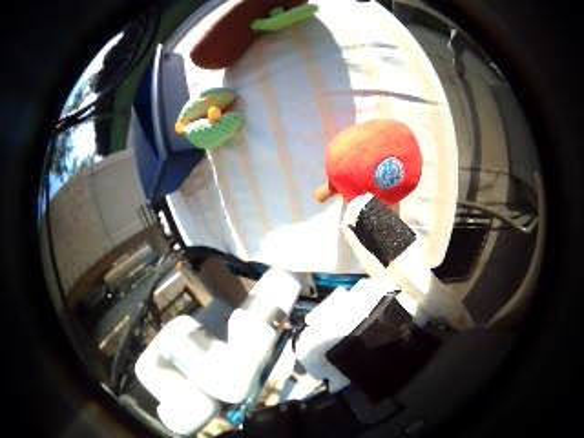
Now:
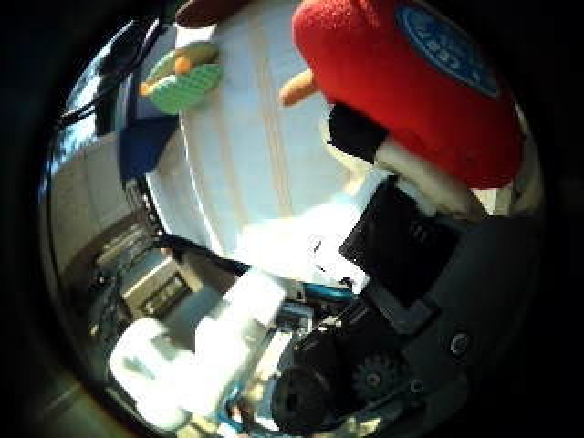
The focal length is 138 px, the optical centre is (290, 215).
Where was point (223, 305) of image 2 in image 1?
[250, 299]
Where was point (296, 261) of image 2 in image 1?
[308, 255]
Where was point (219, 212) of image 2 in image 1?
[246, 223]
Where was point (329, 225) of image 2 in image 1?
[328, 225]
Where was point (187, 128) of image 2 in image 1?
[214, 159]
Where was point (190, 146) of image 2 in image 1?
[219, 174]
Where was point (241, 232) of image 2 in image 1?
[265, 236]
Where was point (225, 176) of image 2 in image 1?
[252, 196]
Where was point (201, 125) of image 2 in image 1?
[229, 158]
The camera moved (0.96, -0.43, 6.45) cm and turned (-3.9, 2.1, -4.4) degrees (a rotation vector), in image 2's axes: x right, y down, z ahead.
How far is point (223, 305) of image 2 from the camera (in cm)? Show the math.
Same point in image 1: (250, 299)
Lens distortion: too large to triangulate
Estimated depth ≈ 18.1 cm
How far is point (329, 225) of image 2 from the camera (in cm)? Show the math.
Same point in image 1: (328, 225)
Lens distortion: small
Corrected for the turn = (328, 225) rotated by (3.9, -2.1, 4.4) degrees = (322, 218)
Disparity in x = 322 - 329 = -7 px, too small to triangulate
Estimated depth ≈ 12.2 cm
